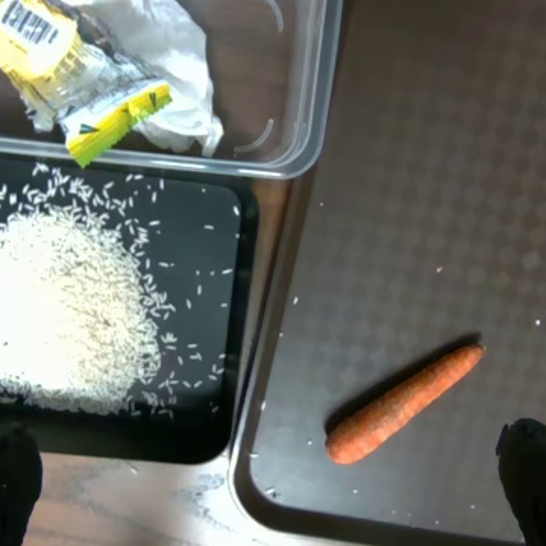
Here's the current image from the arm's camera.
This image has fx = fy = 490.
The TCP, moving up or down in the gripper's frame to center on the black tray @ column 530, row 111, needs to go 1.0 inches up.
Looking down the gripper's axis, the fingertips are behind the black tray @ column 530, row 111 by 10.7 inches.
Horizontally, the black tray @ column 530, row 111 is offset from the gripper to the right.
